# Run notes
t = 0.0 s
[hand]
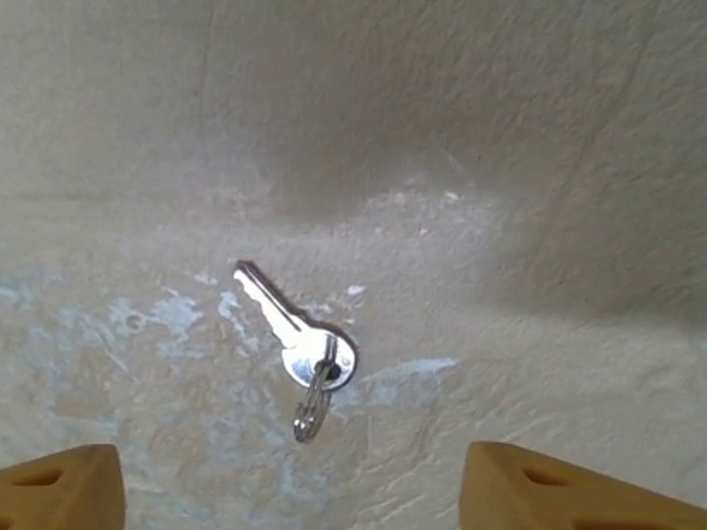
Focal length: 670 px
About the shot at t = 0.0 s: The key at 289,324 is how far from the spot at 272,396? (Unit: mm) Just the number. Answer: 20
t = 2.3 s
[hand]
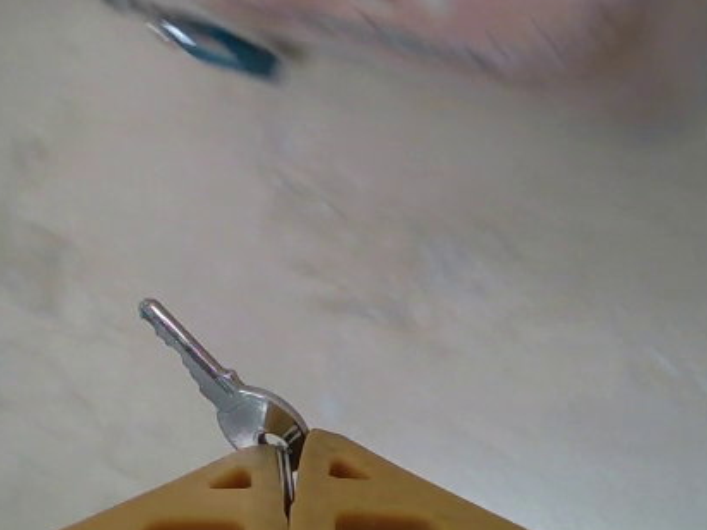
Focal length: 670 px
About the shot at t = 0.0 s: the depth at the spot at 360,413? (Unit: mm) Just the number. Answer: 135
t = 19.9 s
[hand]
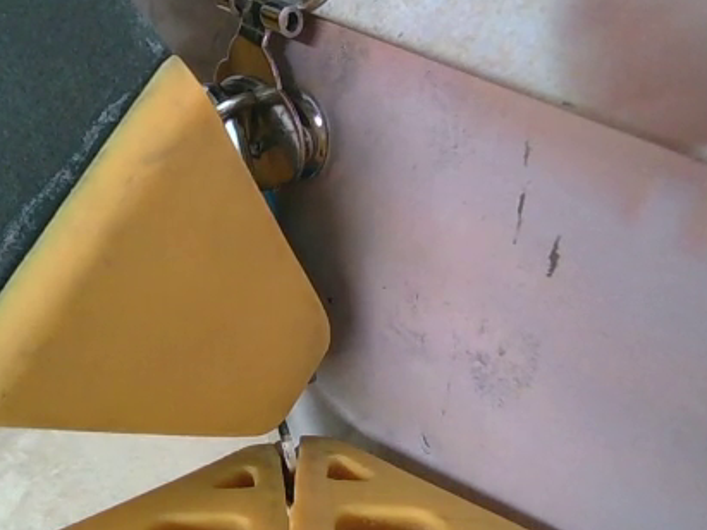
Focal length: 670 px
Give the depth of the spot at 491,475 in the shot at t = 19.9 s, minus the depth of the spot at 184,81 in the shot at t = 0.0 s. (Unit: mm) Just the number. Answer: -22
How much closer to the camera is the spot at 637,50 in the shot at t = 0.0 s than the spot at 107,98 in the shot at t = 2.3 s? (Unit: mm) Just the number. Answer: 185
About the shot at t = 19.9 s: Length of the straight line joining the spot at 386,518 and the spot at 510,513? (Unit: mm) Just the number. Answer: 16
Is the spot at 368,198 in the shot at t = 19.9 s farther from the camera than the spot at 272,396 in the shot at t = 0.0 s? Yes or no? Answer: No
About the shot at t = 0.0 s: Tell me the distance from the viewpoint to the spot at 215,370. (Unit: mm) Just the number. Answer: 138
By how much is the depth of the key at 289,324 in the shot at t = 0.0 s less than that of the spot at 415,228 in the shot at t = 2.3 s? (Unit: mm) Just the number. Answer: 69
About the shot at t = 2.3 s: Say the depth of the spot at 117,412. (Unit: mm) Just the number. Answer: 271
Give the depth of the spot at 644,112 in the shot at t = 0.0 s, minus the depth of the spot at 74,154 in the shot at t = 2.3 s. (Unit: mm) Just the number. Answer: -193
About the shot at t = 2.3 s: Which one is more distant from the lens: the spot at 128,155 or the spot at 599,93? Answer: spot at 128,155
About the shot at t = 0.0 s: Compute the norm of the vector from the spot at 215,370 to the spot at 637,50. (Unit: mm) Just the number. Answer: 95
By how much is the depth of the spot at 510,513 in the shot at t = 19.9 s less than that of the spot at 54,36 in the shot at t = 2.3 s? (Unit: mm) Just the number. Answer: 215
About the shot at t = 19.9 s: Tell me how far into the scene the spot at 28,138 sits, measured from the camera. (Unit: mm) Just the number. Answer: 57
